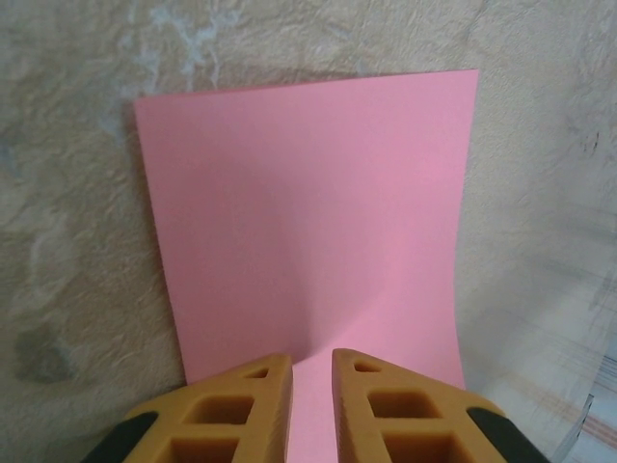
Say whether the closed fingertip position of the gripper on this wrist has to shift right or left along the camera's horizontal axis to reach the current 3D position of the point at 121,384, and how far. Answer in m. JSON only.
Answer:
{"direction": "left", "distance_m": 0.033}

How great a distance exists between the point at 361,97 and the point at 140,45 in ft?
0.151

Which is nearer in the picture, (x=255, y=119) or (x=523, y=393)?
(x=255, y=119)

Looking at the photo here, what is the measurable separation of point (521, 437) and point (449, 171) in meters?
0.077

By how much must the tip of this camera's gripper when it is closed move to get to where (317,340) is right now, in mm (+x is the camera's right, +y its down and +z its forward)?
(3, -5, 4)

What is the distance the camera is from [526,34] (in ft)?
0.394

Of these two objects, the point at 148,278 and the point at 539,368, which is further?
the point at 539,368

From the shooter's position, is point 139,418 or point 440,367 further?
point 440,367

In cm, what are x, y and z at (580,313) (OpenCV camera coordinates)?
(23.7, 7.2, 31.9)

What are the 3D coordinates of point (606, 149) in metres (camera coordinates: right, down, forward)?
(0.179, -0.047, 0.219)

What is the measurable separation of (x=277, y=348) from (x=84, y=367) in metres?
0.041

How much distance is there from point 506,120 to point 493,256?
58 millimetres

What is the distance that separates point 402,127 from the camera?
94 millimetres

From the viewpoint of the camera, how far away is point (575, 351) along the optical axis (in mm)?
359

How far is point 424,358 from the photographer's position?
0.144 m

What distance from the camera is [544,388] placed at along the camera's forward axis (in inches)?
12.50

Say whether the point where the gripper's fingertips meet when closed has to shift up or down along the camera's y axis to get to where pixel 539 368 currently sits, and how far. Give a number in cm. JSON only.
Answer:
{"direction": "down", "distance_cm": 7.1}

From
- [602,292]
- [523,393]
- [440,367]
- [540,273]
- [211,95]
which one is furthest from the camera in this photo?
[602,292]

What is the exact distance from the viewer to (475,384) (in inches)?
7.66

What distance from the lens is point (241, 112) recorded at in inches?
2.56

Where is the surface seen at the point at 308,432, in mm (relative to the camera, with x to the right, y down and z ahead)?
(1, 59, 109)

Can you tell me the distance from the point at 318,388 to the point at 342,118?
2.87 inches

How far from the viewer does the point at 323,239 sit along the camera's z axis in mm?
88

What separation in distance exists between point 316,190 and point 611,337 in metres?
0.625

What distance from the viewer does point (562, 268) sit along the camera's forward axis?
0.237m

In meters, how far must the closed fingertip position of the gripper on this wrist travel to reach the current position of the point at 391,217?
0.045

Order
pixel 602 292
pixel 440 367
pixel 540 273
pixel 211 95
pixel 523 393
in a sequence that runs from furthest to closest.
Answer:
pixel 602 292
pixel 523 393
pixel 540 273
pixel 440 367
pixel 211 95
